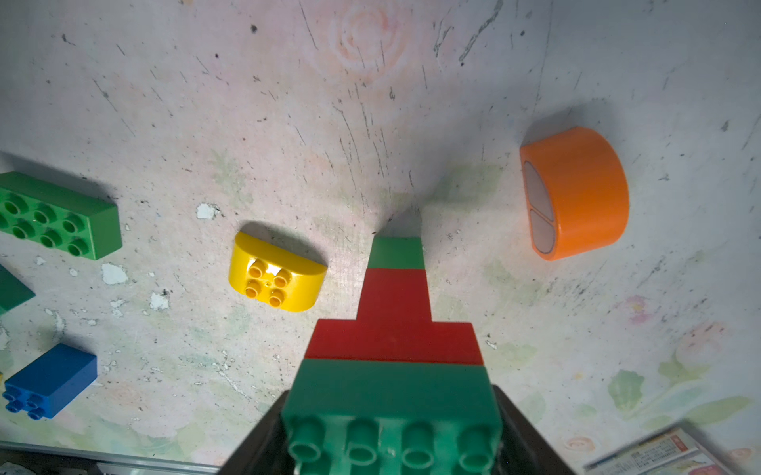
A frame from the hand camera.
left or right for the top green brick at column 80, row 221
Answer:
left
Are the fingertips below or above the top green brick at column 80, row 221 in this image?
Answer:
below
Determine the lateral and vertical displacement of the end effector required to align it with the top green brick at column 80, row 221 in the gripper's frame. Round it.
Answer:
left by 18 centimetres / up by 3 centimetres
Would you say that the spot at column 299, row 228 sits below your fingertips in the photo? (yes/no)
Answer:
no
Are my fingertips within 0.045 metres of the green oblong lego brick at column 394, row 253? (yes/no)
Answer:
no
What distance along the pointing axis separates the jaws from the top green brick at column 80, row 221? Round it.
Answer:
8 centimetres
